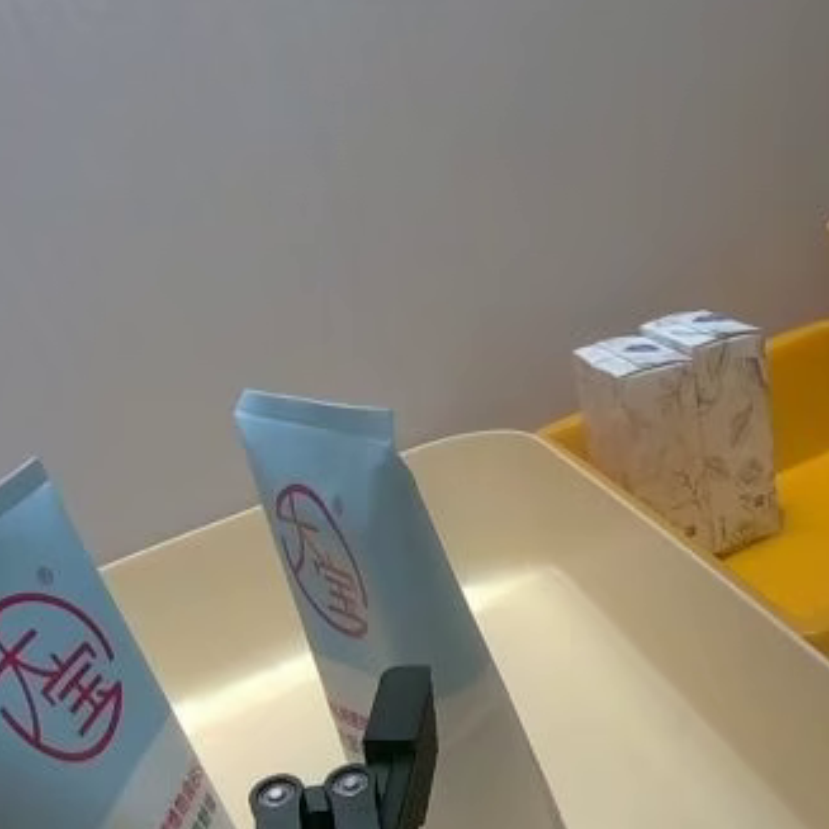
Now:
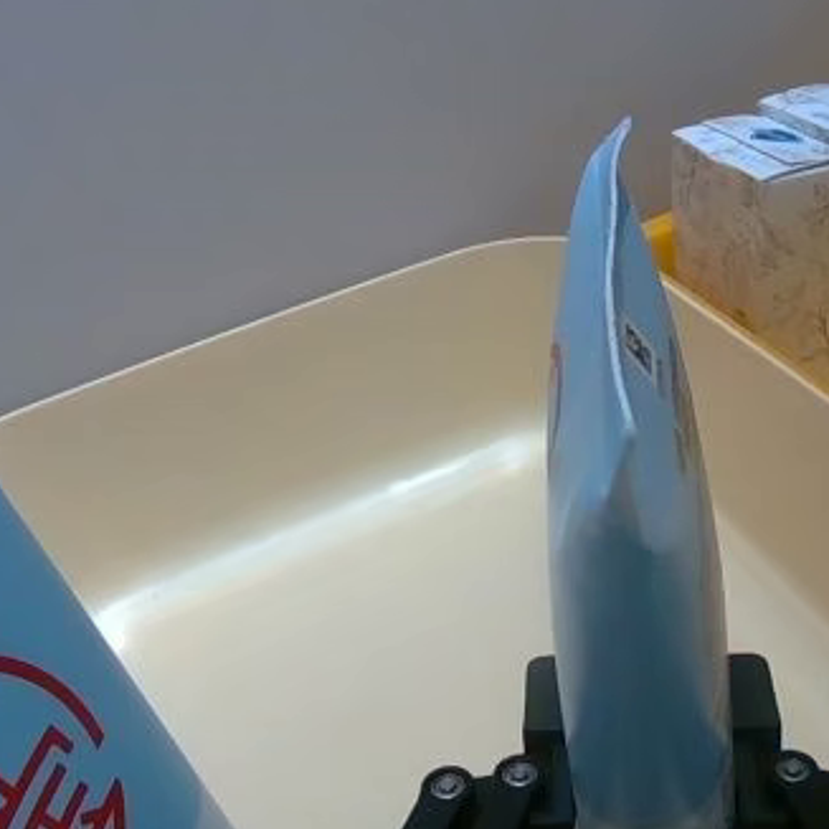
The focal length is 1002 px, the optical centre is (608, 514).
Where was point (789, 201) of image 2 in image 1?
[641, 391]
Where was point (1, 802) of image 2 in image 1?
[56, 667]
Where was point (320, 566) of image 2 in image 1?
[318, 686]
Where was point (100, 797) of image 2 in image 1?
[108, 685]
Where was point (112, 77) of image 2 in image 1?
[179, 337]
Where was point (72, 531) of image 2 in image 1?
hidden
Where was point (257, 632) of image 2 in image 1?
[264, 733]
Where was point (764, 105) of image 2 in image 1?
[642, 328]
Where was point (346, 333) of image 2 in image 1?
hidden
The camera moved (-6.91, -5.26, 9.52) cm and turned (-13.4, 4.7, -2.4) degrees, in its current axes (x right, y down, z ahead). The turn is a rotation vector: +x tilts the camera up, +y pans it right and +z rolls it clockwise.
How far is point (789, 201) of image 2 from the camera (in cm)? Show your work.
Match in image 1: (641, 391)
Lens distortion: small
Corrected for the turn = (641, 391) rotated by (13.4, -4.7, 2.4) degrees = (568, 141)
Parallax in x = 568 − 789 = -221 px
Pixels from centre = 568 − 608 = -40 px
Depth = (focal length × move right − pixels from centre × move ahead) / parallax = (1002 × (-6.91) − (-40) × 9.52) / (-221) = (-6923.82 − (-380.8)) / (-221) = -6543.02 / (-221) = 29.6 cm
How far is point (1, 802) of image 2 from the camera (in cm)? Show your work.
Match in image 1: (56, 667)
Lens distortion: too large to triangulate
Depth ≈ 10.7 cm
